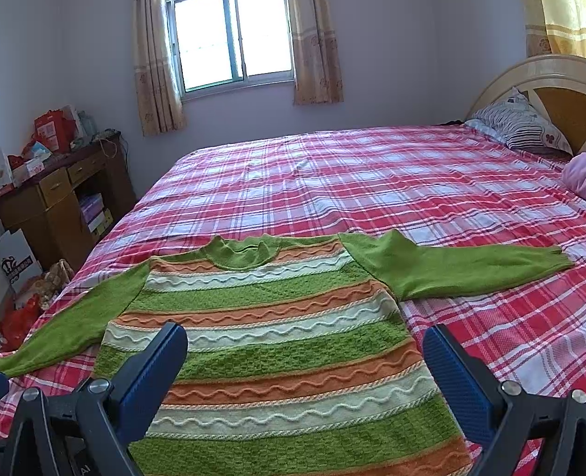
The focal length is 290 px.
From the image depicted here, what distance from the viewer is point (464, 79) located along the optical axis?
1.591m

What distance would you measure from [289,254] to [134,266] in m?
0.280

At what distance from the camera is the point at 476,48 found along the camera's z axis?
4.381 ft

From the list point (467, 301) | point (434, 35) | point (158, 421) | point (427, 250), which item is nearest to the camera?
point (158, 421)

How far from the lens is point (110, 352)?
0.958 ft

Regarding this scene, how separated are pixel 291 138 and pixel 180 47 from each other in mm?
1414

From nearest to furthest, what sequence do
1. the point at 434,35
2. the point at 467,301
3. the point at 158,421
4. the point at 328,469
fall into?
the point at 328,469 → the point at 158,421 → the point at 467,301 → the point at 434,35

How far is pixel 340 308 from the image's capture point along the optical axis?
0.342 metres

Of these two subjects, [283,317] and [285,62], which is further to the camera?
[285,62]

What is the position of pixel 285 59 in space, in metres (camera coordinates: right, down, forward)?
(-0.065, -1.385, 1.894)

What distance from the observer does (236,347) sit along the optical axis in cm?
30.4

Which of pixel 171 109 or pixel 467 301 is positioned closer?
pixel 467 301

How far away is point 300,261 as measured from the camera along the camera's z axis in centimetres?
44.2

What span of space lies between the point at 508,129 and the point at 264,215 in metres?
1.195

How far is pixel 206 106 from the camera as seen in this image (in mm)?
1960

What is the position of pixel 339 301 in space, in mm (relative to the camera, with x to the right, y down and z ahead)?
(59, 81, 353)

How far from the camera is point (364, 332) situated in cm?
30.3

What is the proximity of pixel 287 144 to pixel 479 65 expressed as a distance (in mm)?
1529

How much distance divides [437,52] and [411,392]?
254.1 centimetres

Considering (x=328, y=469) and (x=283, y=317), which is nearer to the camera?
(x=328, y=469)

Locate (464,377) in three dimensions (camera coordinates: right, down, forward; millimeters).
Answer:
(56, 46, 73)

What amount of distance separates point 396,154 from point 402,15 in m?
1.719

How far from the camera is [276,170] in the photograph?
896 millimetres
